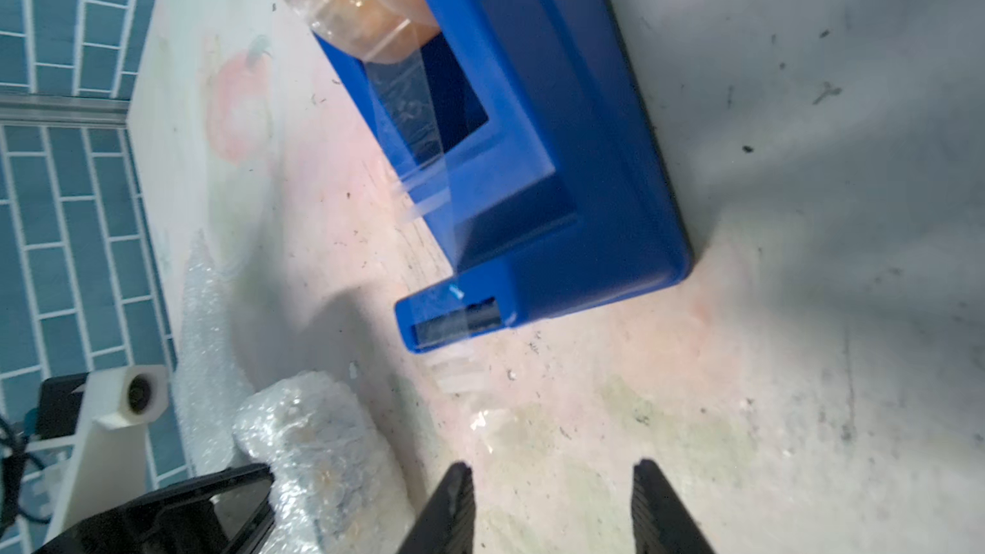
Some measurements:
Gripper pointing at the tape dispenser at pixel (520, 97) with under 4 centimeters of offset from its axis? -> No.
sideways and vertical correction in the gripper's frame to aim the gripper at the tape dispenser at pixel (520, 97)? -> 0.5 centimeters left, 6.9 centimeters up.
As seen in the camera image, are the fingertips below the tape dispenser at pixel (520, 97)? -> Yes.
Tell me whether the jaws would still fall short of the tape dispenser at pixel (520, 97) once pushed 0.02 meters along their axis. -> Yes.
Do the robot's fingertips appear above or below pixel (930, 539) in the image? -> Above.
